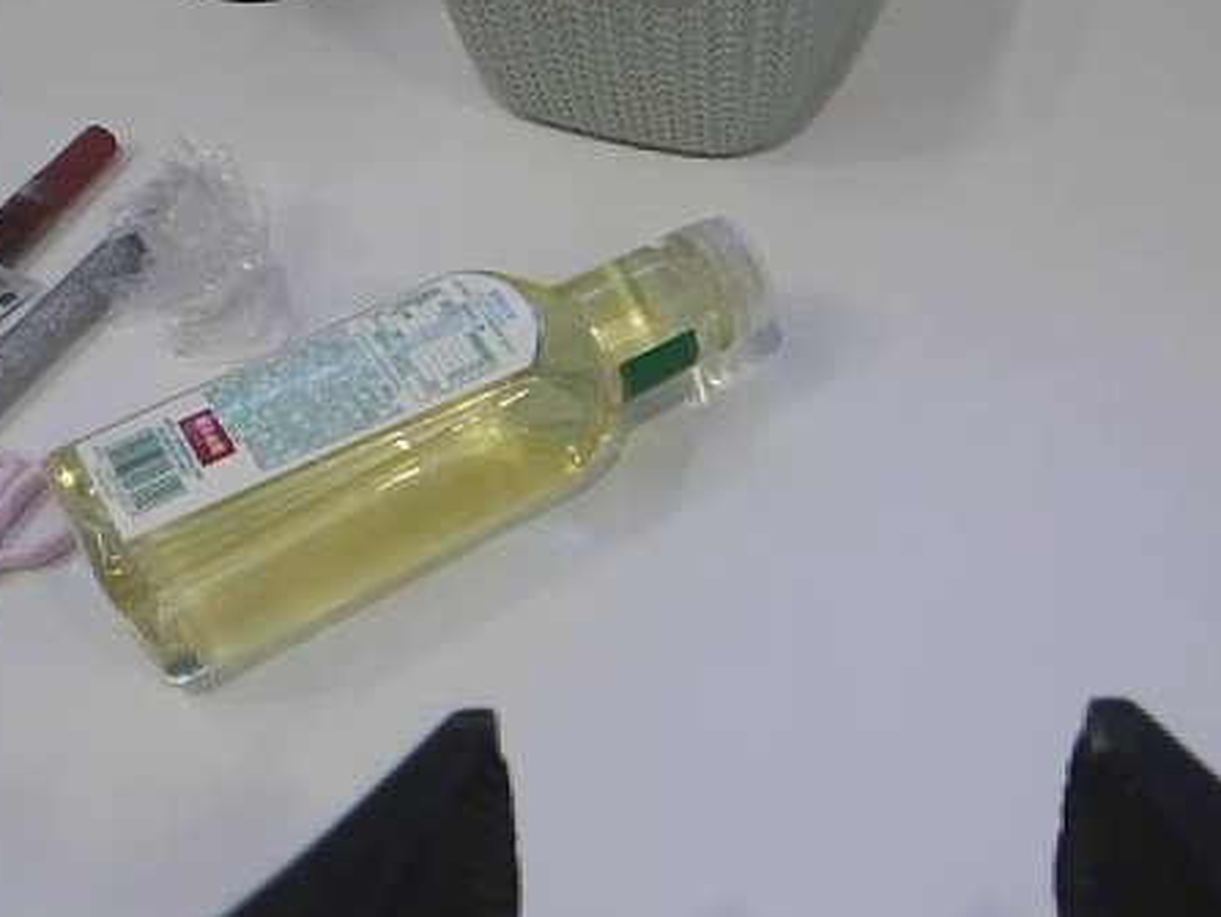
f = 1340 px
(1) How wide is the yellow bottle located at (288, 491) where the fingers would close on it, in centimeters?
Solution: 7 centimeters.
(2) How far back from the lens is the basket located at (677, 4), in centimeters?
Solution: 45 centimeters.
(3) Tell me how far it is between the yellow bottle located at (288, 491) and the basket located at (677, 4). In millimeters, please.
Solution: 212 millimeters.
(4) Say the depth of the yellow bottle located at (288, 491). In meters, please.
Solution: 0.34 meters.
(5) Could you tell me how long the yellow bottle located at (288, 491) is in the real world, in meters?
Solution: 0.20 meters.
